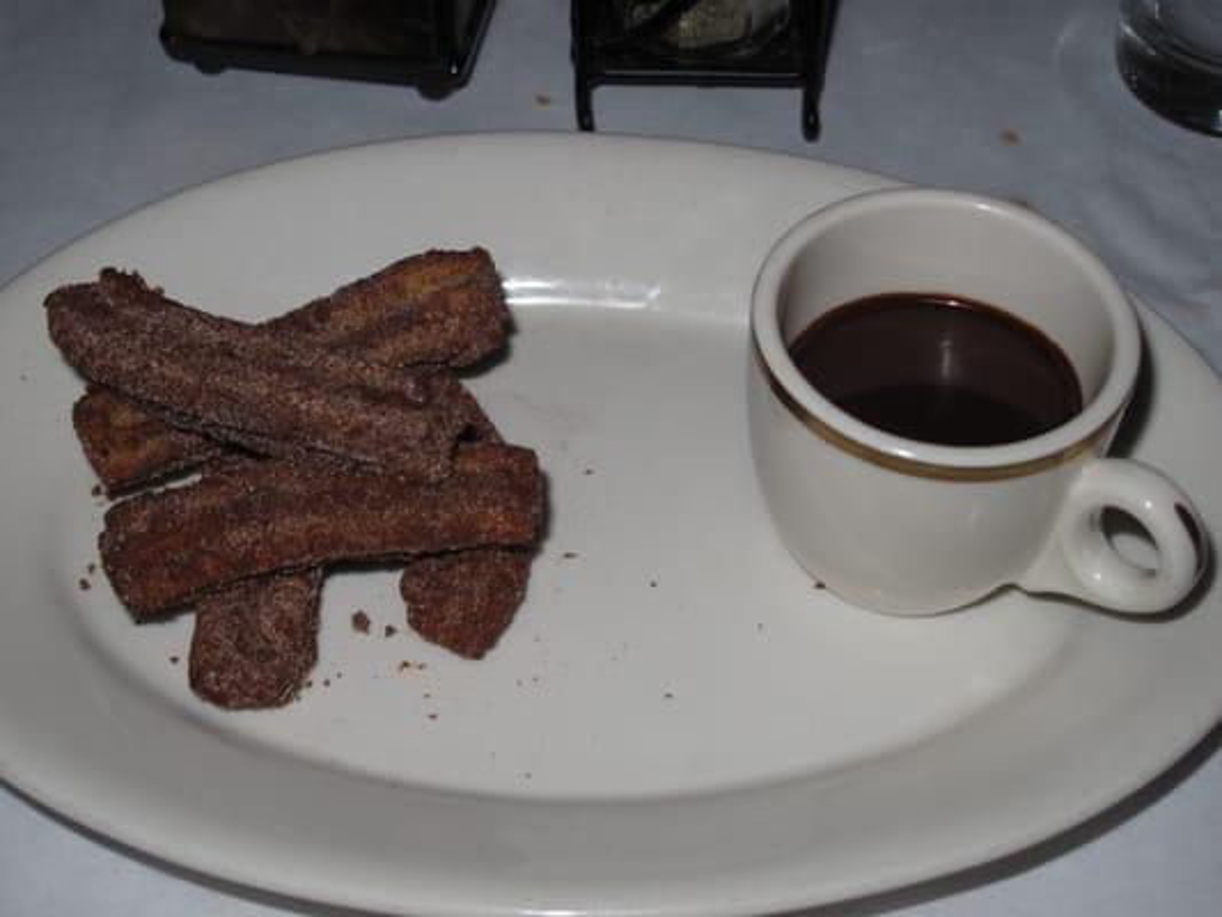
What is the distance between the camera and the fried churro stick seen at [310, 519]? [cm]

about 38.3 cm

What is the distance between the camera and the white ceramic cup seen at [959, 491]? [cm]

about 35.8 cm

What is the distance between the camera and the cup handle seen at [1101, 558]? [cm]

about 37.4 cm

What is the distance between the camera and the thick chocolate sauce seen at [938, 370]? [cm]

about 39.1 cm

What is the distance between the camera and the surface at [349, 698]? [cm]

about 38.7 cm

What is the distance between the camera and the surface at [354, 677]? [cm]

about 39.1 cm

